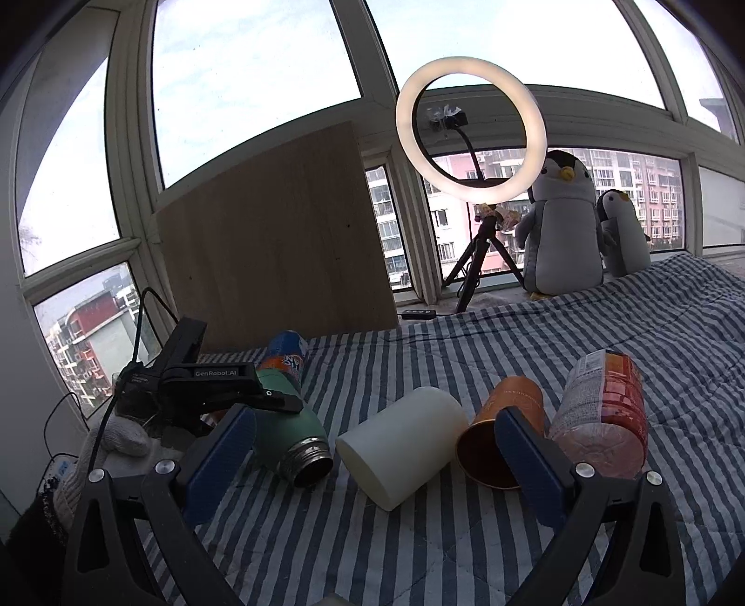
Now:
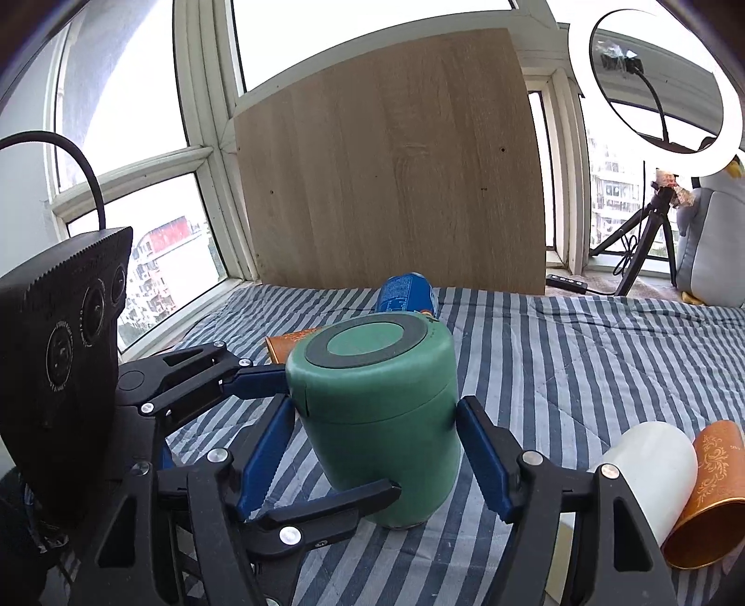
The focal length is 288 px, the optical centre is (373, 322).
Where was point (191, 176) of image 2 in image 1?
[125, 264]
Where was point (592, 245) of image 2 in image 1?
[445, 277]
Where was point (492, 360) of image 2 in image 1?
[345, 379]
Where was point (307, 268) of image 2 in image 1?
[222, 336]
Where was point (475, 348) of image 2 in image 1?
[333, 374]
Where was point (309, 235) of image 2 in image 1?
[221, 310]
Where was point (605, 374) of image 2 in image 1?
[428, 371]
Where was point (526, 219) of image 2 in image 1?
[371, 274]
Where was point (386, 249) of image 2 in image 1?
[277, 315]
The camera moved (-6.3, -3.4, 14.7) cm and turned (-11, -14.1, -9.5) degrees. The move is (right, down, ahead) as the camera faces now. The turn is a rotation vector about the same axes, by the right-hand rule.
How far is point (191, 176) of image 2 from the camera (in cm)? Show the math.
Match in image 1: (125, 264)
Lens distortion: too large to triangulate
Depth by eye ≈ 54.1 cm
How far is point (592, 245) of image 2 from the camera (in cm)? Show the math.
Match in image 1: (445, 277)
Lens distortion: too large to triangulate
Depth by eye ≈ 37.8 cm
